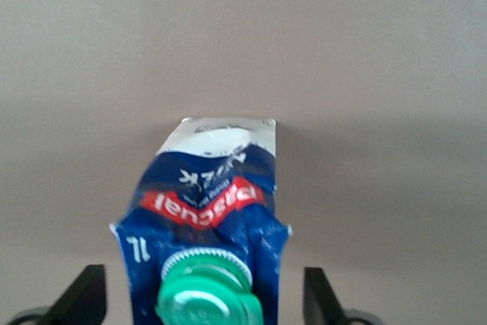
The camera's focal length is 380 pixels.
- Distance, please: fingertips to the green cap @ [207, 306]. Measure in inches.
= 2.1
